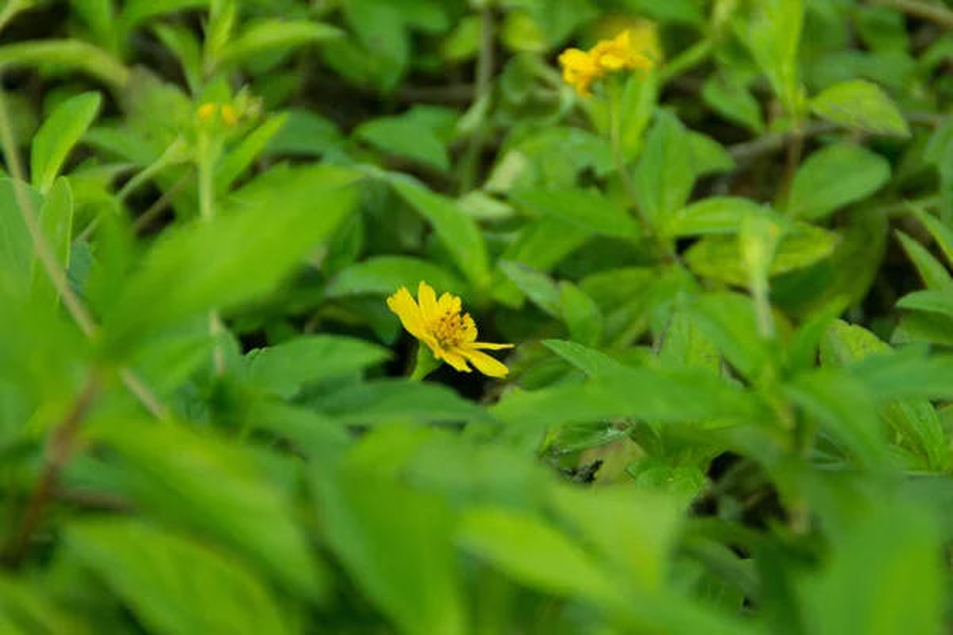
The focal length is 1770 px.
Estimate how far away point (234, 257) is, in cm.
27.2
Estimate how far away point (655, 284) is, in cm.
47.5
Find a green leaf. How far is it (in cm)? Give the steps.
Location: (629, 399)
Opposite edges: (490, 411), (750, 396)
Span in pixels = √((750 - 490)² + (411 - 396)²) = 260 px
Physical span ≈ 4.6 cm
Depth = focal length × physical span / span in pixels = 1770 × 4.6 / 260 = 31.3 cm
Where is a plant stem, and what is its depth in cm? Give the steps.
Location: (207, 216)
Opposite edges: (204, 130), (216, 372)
Span in pixels = √((216 - 204)² + (372 - 130)²) = 242 px
Physical span ≈ 5.1 cm
Depth = focal length × physical span / span in pixels = 1770 × 5.1 / 242 = 37.3 cm
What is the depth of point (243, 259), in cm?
27.2
